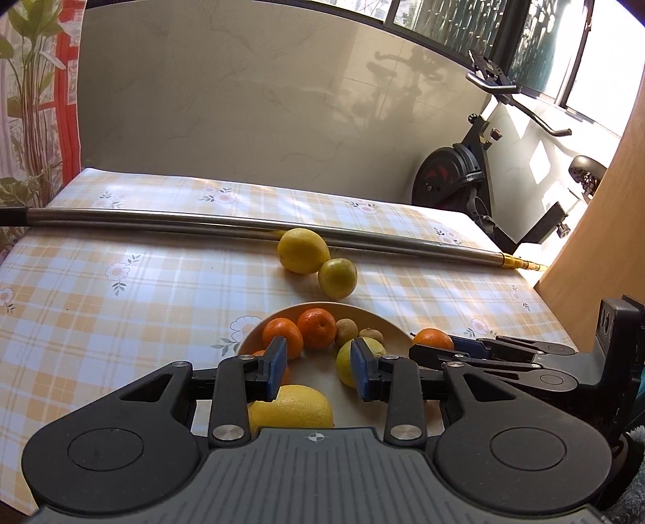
Not the pixel distance, the real one: how far is the spot at (x=179, y=118) from the green citrus near (x=338, y=278)? In mm, please. Reply in plain English. Answer: The estimated distance from the green citrus near (x=338, y=278) to the spot at (x=179, y=118) is 1353 millimetres.
Estimate the distance that separates the exercise bike near (x=464, y=181) and the spot at (x=111, y=80). In mm, please. Reply in plain English. Answer: As the crow flies, the exercise bike near (x=464, y=181) to the spot at (x=111, y=80) is 1736 millimetres.
checking depth order, the green citrus near (x=338, y=278) or the spot at (x=381, y=195) nearer the camera? Reply in plain English. Answer: Measured from the camera, the closer of the green citrus near (x=338, y=278) and the spot at (x=381, y=195) is the green citrus near (x=338, y=278).
Estimate depth: the long steel pole near (x=242, y=230). In mm, please. Reply in plain English. Answer: Seen from the camera, the long steel pole near (x=242, y=230) lies at a depth of 393 millimetres.
